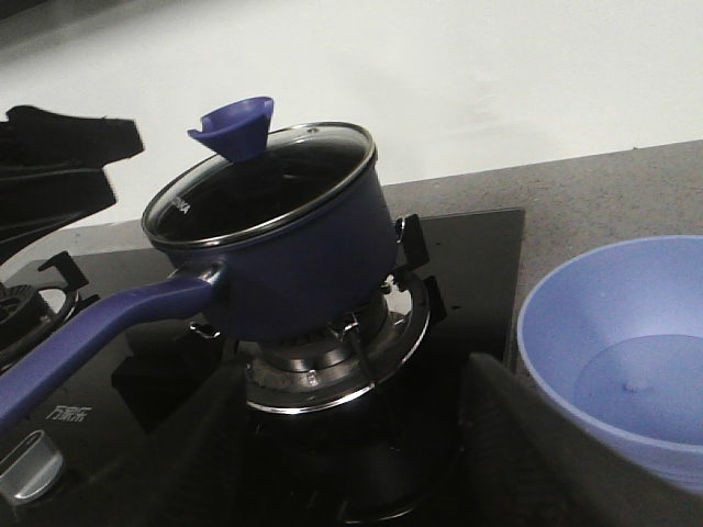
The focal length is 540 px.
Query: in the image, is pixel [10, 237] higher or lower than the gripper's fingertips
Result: higher
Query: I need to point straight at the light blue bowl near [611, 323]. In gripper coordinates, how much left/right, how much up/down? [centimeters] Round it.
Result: 15 right; 8 down
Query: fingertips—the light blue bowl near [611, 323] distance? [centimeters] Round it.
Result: 25
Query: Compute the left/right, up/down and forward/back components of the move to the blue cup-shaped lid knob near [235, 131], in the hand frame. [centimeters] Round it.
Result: 8 left; 2 up; 27 forward
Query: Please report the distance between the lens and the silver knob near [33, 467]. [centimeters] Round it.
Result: 40
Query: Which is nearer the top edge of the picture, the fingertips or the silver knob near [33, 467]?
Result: the fingertips
